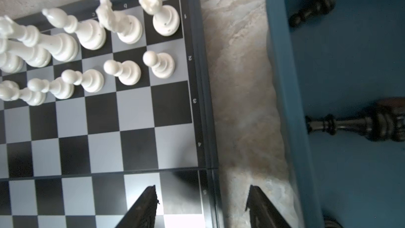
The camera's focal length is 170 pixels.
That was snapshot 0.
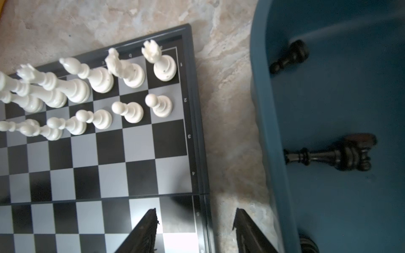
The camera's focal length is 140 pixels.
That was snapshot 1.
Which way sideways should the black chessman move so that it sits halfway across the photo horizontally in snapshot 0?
left
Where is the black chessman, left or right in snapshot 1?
right
